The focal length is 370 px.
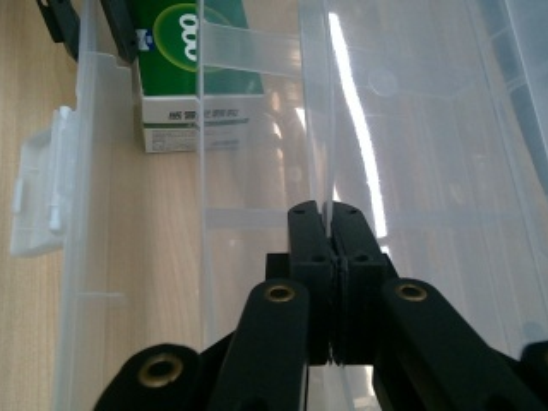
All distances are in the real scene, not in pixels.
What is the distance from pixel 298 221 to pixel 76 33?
184mm

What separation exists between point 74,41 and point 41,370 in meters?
0.196

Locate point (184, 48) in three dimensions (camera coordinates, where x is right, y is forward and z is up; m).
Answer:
(-0.056, 0.235, 0.098)

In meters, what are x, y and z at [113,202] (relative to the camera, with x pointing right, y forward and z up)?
(-0.115, 0.273, 0.002)

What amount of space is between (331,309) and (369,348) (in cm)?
1.2

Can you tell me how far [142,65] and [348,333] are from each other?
8.09 inches

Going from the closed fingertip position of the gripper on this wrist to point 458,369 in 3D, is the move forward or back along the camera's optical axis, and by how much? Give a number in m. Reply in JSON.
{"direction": "back", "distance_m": 0.059}

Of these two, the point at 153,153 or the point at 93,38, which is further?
the point at 153,153

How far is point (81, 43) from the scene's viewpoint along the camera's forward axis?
20.0 centimetres

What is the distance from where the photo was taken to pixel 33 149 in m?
0.217

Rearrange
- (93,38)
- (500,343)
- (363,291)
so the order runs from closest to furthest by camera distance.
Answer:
(363,291), (93,38), (500,343)

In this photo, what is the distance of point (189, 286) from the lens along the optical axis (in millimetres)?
272

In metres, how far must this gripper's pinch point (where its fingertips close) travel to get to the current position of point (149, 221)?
0.195

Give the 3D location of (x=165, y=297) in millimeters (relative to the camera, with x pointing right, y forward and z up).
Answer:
(-76, 265, -65)

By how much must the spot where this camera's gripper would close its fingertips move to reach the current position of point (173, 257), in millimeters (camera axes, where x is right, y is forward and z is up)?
(-87, 163, -30)

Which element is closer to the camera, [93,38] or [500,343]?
[93,38]

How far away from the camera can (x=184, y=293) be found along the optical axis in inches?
10.61

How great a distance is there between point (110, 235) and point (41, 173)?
0.226 ft

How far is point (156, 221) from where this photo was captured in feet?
0.913

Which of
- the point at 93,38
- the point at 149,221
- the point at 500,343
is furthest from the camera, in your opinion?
the point at 149,221

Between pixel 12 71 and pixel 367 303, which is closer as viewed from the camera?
pixel 367 303

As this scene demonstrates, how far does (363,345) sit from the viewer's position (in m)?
0.080

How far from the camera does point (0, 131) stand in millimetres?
265

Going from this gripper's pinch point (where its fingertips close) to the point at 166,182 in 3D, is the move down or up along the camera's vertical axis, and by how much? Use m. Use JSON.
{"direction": "up", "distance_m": 0.026}

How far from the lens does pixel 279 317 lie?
0.217 ft

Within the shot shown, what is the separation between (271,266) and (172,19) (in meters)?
0.210

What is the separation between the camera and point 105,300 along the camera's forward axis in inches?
9.98
